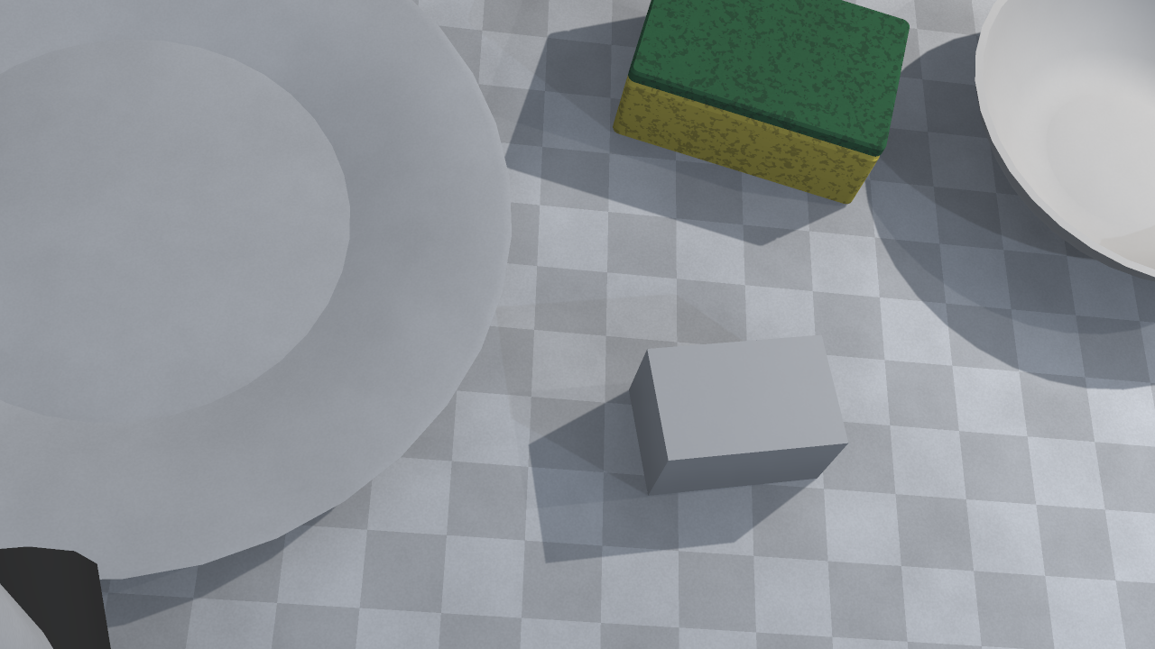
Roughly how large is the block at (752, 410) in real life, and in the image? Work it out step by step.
Physical span ≈ 6.5 cm
Edges: (635, 423), (838, 402)
Apparent span = √((838 - 635)² + (423 - 402)²) = 204 px
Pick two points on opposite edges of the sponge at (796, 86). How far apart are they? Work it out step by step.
Physical span ≈ 9.2 cm
Edges: (638, 38), (891, 116)
Apparent span = √((891 - 638)² + (116 - 38)²) = 265 px
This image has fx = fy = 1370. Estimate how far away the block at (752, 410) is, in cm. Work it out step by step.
Distance from the camera = focal length × physical span / apparent span = 1370 × 6.5 / 204 = 43.7 cm
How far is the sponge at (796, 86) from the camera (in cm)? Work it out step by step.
Distance from the camera = focal length × physical span / apparent span = 1370 × 9.2 / 265 = 47.6 cm
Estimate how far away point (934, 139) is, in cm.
52.5
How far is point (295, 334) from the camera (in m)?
0.447
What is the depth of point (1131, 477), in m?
0.473
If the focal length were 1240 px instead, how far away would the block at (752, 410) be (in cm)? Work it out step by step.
Distance from the camera = focal length × physical span / apparent span = 1240 × 6.5 / 204 = 39.5 cm
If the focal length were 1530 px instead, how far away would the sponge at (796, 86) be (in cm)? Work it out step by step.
Distance from the camera = focal length × physical span / apparent span = 1530 × 9.2 / 265 = 53.1 cm
